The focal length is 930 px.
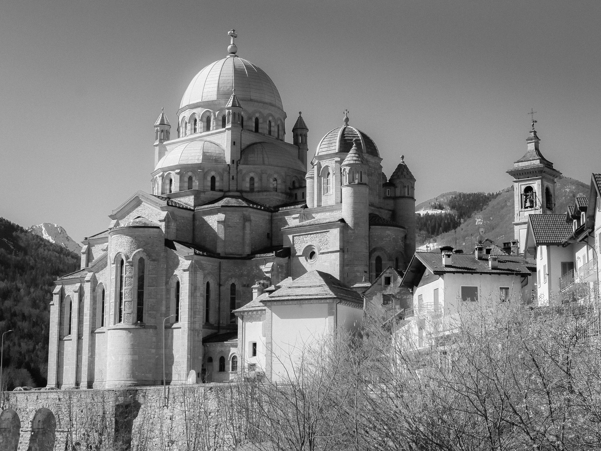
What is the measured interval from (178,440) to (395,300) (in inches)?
661

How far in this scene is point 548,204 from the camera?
67.8 metres

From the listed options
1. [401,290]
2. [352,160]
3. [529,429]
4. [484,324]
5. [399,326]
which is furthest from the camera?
[352,160]

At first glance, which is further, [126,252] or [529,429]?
[126,252]

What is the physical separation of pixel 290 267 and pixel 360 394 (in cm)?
4170

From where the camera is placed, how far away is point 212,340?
225ft

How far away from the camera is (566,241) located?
152ft

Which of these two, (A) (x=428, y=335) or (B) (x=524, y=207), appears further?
(B) (x=524, y=207)

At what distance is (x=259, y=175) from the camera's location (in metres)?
79.0

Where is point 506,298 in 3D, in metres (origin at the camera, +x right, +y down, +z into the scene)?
(10.59, 3.75, 47.84)

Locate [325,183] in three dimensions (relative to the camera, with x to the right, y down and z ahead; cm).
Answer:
(196, -329, 7218)

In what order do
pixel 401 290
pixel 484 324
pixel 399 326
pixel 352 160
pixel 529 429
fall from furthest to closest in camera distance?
pixel 352 160 > pixel 401 290 > pixel 399 326 > pixel 484 324 > pixel 529 429

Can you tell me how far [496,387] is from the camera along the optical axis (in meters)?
24.2

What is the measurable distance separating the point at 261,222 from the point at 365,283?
44.7 ft

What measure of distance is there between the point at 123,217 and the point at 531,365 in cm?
5439

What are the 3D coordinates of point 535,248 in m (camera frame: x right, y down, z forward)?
(13.11, 1.27, 51.93)

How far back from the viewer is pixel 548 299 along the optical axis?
42.2m

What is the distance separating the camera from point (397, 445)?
85.3 ft

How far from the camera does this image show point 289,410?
32126 mm

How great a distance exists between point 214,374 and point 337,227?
14.0 m

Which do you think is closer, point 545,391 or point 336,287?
point 545,391

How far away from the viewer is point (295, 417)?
101 ft

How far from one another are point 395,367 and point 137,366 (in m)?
40.3
